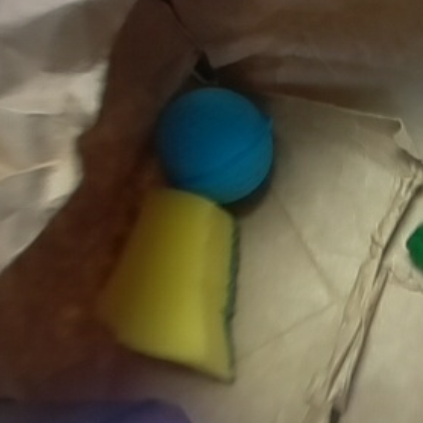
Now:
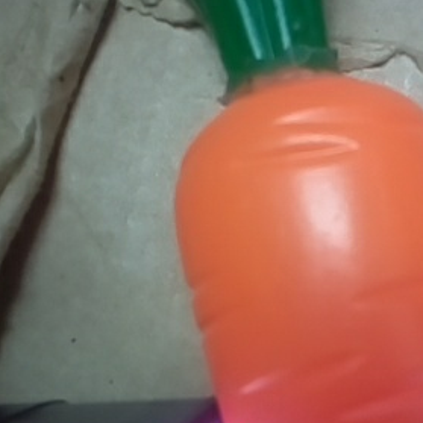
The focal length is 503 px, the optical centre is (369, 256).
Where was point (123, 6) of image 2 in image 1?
[389, 282]
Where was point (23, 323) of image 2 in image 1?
[355, 401]
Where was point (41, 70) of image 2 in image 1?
[361, 307]
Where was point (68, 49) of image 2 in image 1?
[370, 298]
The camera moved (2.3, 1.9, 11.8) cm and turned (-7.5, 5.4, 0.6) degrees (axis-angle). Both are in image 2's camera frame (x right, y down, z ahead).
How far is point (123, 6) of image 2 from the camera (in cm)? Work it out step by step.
In image 1: (389, 282)
Lens distortion: too large to triangulate
Estimated depth: about 6.6 cm
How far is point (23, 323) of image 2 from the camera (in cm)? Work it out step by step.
In image 1: (355, 401)
Lens distortion: too large to triangulate
Estimated depth: about 6.2 cm
